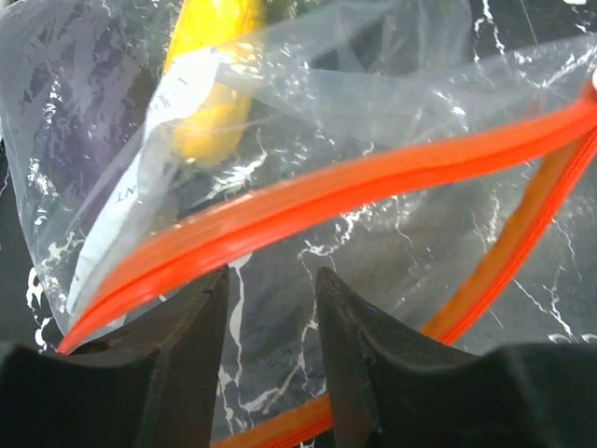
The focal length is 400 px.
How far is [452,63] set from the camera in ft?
0.701

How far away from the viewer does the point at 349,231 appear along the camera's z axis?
0.210m

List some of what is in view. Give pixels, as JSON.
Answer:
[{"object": "zip-top bag", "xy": [336, 121]}]

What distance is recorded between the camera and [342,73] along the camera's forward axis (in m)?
0.216

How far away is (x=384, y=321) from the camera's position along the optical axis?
0.308ft

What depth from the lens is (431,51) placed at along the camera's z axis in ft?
0.713

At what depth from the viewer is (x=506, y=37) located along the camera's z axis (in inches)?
8.36

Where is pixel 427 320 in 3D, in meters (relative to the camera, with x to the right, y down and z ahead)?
(0.062, 0.046, 0.196)

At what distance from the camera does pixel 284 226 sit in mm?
95

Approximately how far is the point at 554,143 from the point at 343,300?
66mm

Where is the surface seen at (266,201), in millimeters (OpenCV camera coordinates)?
(-8, -5, 97)

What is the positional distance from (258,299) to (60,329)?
0.117 metres

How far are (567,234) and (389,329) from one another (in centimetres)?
14.7

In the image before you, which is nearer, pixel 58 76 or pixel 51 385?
pixel 51 385

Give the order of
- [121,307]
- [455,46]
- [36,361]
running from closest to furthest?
[36,361] < [121,307] < [455,46]

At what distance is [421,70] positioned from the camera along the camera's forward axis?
0.216 metres

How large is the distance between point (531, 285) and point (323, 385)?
109 mm

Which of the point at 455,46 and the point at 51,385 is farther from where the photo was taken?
the point at 455,46
